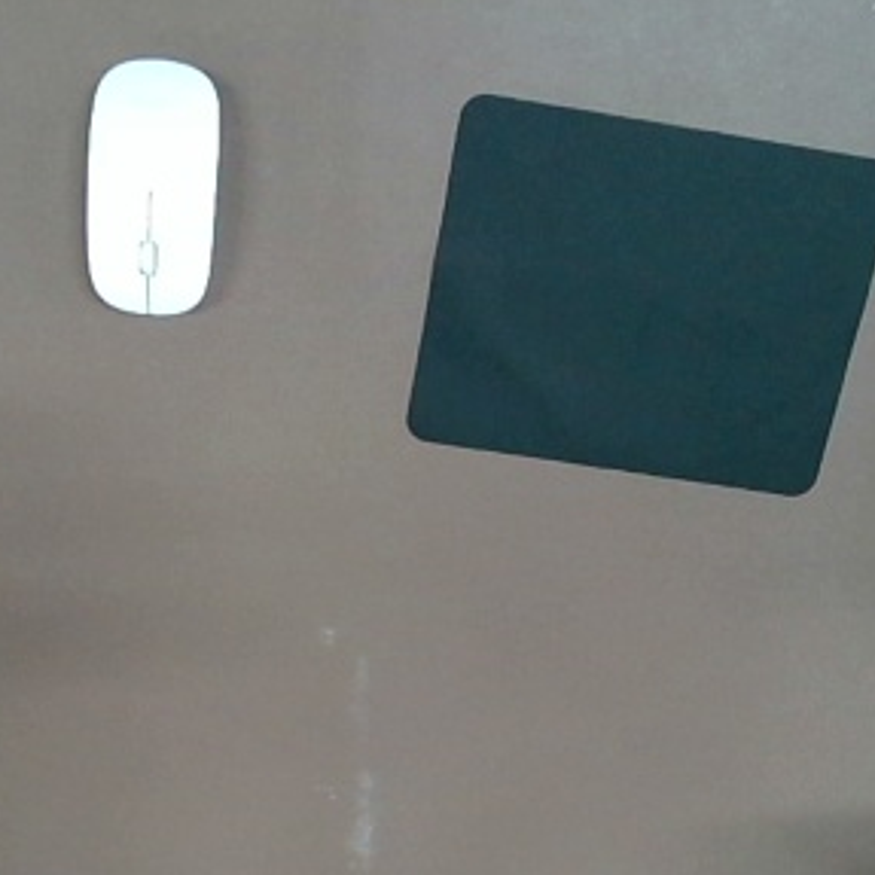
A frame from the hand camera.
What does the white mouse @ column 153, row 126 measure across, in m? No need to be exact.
0.06 metres.
